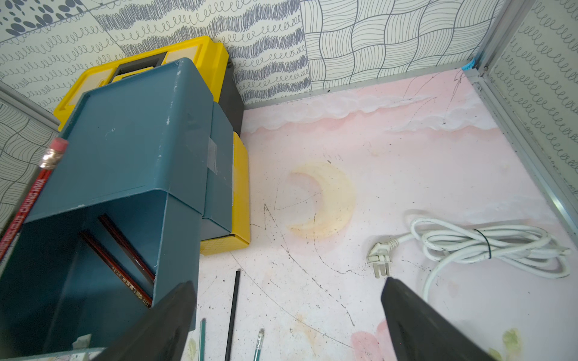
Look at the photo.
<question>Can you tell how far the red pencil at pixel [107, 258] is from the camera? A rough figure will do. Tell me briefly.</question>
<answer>Depth: 0.24 metres.</answer>
